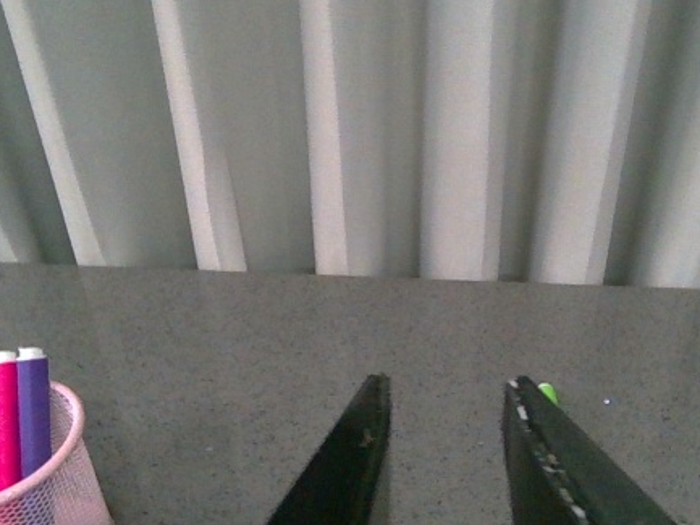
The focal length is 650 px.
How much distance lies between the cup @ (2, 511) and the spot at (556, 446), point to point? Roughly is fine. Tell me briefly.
About 31 centimetres.
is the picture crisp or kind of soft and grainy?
it's a bit soft and grainy, with fairly dim, flat lighting.
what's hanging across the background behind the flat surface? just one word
curtain
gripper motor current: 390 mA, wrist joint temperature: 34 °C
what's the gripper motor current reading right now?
the gripper motor current is 390 mA.
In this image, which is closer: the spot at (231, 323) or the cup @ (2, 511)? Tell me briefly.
It's the cup @ (2, 511).
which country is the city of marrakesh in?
morocco
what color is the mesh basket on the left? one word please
pink
